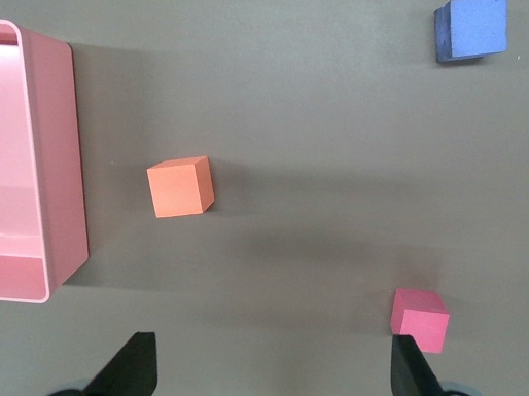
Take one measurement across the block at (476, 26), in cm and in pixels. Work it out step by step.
Actual size ~ 7.7 cm
Edge pixels: (435, 32), (506, 23)
Size in pixels = sqrt((506 - 435)**2 + (32 - 23)**2) = 72 px
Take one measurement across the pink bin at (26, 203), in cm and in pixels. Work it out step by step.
Actual size ~ 31.3 cm
Edge pixels: (27, 31), (27, 301)
Size in pixels = 301 - 31 = 270 px
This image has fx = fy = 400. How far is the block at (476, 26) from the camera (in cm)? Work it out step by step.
Distance from the camera = focal length * actual size / size in pixels = 400 * 7.7 / 72 = 42.8 cm
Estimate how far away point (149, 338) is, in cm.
14.7
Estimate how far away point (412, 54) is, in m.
0.49
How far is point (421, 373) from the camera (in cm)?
11.9
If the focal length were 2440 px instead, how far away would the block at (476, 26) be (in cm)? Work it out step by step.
Distance from the camera = focal length * actual size / size in pixels = 2440 * 7.7 / 72 = 260.9 cm
